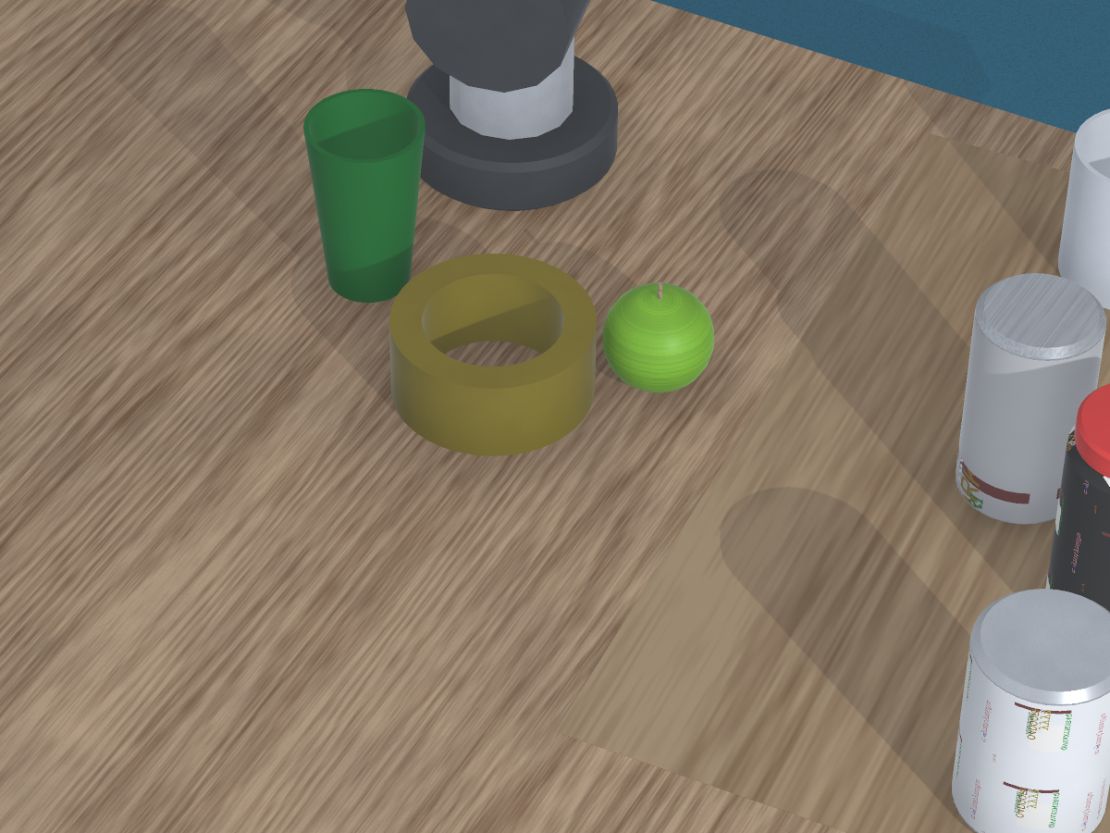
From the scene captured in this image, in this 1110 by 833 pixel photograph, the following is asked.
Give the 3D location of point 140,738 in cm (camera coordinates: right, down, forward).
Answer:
(-20.2, 15.7, 172.6)

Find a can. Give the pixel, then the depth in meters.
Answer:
[1026, 392], 1.778 meters

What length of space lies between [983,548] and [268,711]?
0.381 m

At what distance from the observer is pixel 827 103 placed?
211.1 cm

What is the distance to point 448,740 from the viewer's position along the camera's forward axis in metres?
1.727

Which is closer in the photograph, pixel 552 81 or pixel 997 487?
pixel 997 487

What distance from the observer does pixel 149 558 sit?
5.967 feet

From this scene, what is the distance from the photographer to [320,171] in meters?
1.911

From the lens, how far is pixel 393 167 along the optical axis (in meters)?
1.900

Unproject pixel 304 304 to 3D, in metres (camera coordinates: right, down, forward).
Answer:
(-0.139, -0.062, 1.969)

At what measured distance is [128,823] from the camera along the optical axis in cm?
168.6

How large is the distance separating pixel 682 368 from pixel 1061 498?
0.802 feet

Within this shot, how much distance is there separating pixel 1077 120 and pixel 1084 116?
0.40 inches

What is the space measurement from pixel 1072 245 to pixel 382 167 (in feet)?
1.277

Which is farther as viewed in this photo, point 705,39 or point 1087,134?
point 705,39

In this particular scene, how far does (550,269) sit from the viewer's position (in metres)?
1.919

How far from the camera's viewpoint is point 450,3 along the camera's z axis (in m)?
1.952

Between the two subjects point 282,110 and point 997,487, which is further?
point 282,110
